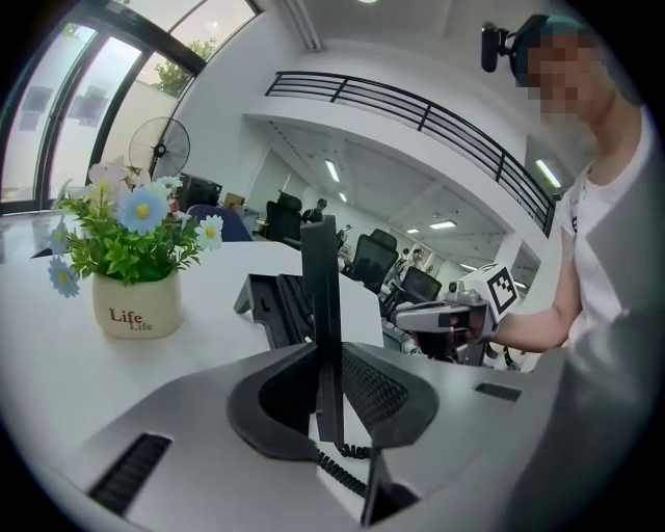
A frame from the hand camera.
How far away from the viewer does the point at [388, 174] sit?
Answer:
The camera is 302 cm from the point at [388, 174].
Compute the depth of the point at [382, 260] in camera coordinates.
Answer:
It's about 172 cm away.
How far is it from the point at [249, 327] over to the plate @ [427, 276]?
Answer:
This image doesn't seem to have a plate in it.
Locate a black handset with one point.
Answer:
[320, 296]
